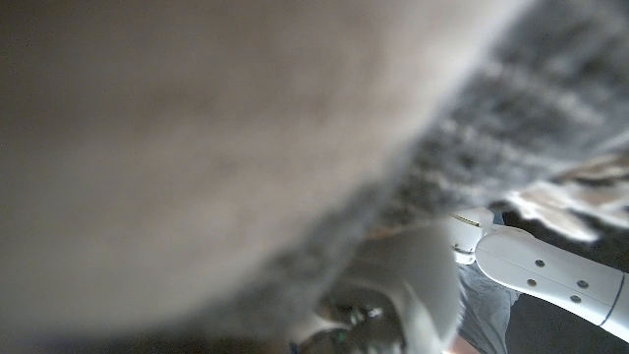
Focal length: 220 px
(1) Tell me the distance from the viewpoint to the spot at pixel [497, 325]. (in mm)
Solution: About 984 millimeters from the camera.
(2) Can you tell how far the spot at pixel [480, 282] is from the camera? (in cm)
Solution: I'd estimate 99.1 centimeters.
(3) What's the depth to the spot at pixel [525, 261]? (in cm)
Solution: Approximately 31.3 centimeters.
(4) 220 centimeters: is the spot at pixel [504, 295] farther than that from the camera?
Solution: No
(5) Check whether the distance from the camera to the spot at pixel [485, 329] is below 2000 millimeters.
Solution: Yes
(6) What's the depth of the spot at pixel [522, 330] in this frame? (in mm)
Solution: It's 1336 millimeters away.
